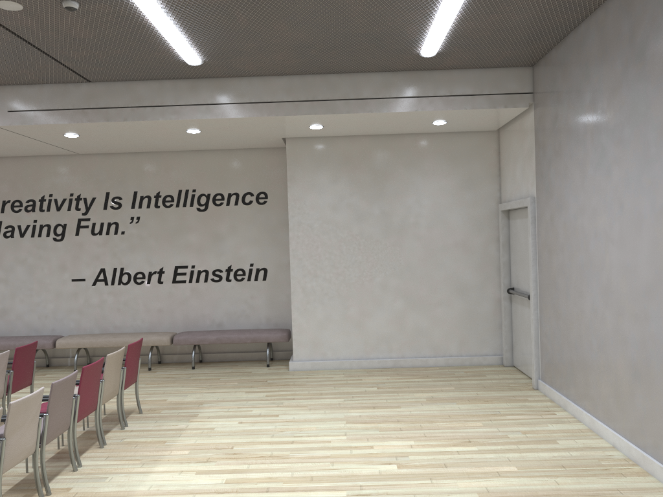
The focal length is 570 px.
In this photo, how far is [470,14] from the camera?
5.33 meters

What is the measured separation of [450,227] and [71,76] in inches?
216

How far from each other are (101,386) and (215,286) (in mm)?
3981

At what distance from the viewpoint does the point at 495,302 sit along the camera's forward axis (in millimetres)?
8634

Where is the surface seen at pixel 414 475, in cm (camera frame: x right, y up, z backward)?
(68, -186, -470)

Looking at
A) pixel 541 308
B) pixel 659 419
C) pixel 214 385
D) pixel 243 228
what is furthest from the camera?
pixel 243 228

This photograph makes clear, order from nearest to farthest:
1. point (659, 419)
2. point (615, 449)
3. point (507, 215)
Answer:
point (659, 419) → point (615, 449) → point (507, 215)

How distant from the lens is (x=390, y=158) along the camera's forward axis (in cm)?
862

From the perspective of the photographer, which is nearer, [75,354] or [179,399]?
[179,399]

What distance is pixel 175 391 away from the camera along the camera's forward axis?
25.0 ft

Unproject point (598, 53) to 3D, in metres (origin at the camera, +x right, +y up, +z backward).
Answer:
(2.46, 1.80, -5.29)

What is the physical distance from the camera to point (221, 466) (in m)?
5.02

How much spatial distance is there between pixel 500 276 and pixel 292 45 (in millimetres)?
4682

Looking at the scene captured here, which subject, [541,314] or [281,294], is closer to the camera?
[541,314]

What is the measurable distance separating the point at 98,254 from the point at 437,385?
5.90m

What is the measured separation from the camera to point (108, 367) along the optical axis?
18.7ft

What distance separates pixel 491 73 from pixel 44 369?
810 centimetres

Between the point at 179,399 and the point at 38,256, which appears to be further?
the point at 38,256

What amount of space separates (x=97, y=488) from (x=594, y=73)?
18.7 ft

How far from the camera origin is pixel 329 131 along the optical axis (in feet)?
26.8

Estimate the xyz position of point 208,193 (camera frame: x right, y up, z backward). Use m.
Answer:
(-2.03, 0.93, -9.51)

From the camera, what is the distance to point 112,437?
19.3 ft

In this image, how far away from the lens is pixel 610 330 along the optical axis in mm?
5223
